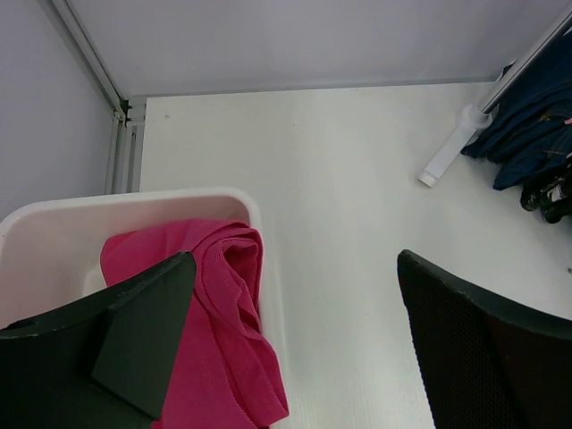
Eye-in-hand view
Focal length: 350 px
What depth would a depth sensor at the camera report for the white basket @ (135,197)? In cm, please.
Somewhere near 38.5 cm.
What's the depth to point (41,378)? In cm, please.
It's about 6.3 cm away.
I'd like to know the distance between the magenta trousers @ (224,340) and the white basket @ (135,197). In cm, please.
Around 19.8 cm.
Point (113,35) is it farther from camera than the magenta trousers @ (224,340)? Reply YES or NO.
YES
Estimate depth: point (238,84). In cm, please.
67.6 cm or so.
